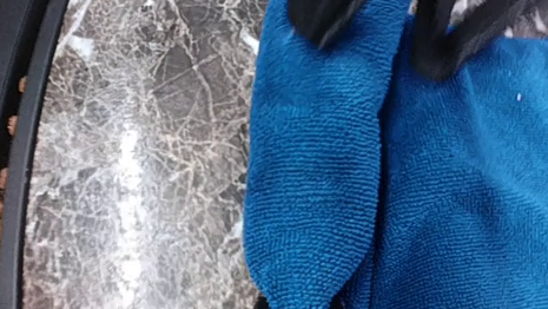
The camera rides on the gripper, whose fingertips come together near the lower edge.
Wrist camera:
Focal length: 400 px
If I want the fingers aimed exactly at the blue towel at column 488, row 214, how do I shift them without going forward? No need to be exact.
Right by 6 centimetres and up by 1 centimetre

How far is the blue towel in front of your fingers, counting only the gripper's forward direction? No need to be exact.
2 centimetres

